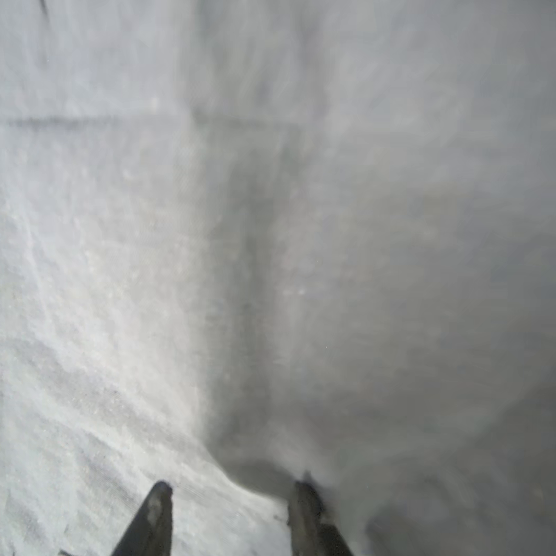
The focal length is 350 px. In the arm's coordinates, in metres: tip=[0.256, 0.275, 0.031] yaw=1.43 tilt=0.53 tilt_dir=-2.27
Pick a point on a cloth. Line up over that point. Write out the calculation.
Cloth: at (118, 253)
Spot straight below the gripper: (231, 484)
Offset right in the image ≈ -0.034 m
Offset up in the image ≈ 0.060 m
Image right, in the arm's axes = (cos(yaw), sin(yaw)) = (cos(1.43), sin(1.43)) = (0.140, 0.990)
Image up, in the arm's axes = (-sin(yaw), cos(yaw)) = (-0.990, 0.140)
Move = offset right × image right + offset up × image up = -0.034 × (0.140, 0.990) + 0.060 × (-0.990, 0.140) = (-0.064, -0.025) m
Goal = tip + move = (0.256, 0.275) + (-0.064, -0.025) = (0.192, 0.250) m
Distance to move = √((-0.064)² + (-0.025)²) = 0.069 m
Already lined up (within 0.02 m)? 0.069 ≥ 0.02, so no
